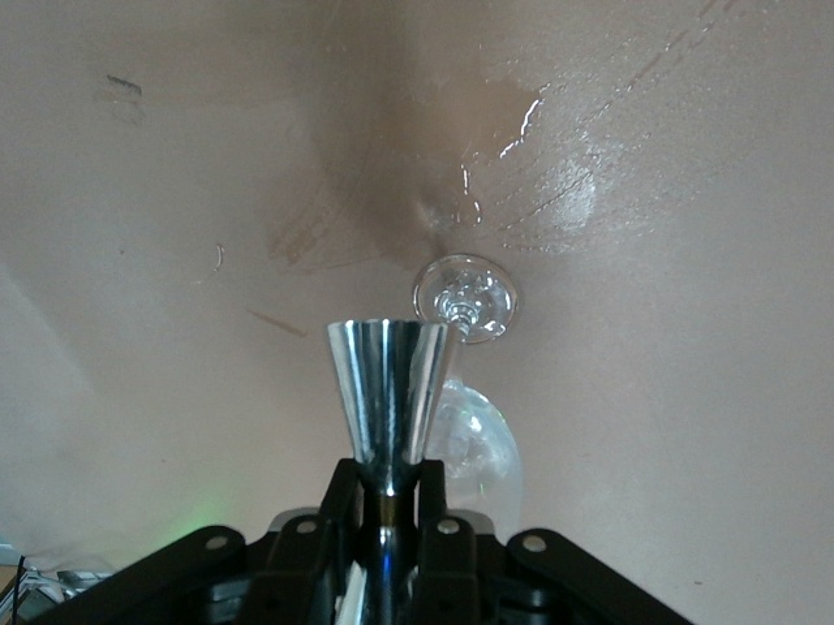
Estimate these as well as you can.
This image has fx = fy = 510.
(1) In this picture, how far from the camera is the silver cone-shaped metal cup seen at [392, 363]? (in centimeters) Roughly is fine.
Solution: 14 cm.
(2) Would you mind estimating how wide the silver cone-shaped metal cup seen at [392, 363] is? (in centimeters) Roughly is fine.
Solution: 3 cm.
